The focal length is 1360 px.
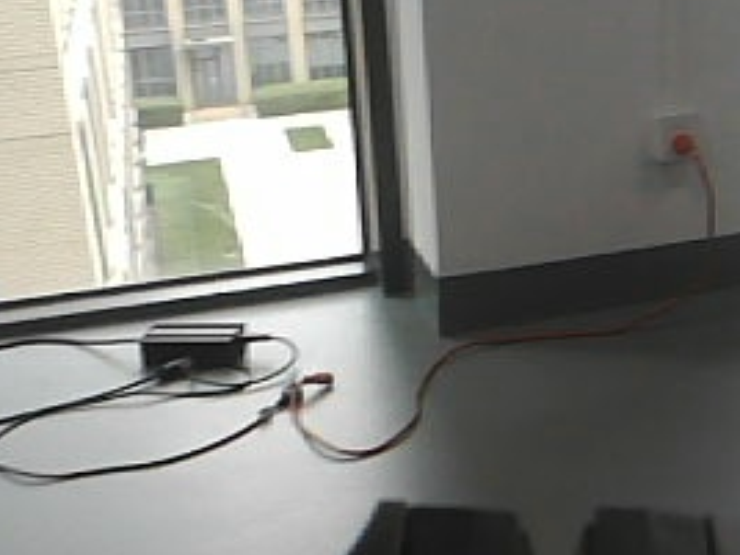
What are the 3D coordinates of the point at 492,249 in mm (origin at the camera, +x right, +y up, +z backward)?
(159, 36, -1769)

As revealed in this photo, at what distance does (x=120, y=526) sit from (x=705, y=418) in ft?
2.72

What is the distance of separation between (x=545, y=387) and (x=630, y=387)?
8.73 inches

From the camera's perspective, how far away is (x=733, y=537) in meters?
0.11

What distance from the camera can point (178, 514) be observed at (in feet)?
5.14

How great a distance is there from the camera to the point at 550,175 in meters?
1.94

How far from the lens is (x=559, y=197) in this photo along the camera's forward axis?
191.1 centimetres

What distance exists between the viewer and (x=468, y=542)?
0.10m

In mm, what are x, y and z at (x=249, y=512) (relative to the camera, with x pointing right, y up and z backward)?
(-125, -247, -1455)

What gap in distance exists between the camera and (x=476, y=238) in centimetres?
174.8

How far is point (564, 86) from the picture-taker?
2.07m

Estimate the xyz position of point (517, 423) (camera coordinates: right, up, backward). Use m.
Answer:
(0.172, -0.171, -1.587)

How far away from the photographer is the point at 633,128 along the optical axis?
6.698 feet

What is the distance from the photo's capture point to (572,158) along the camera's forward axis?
1.98m
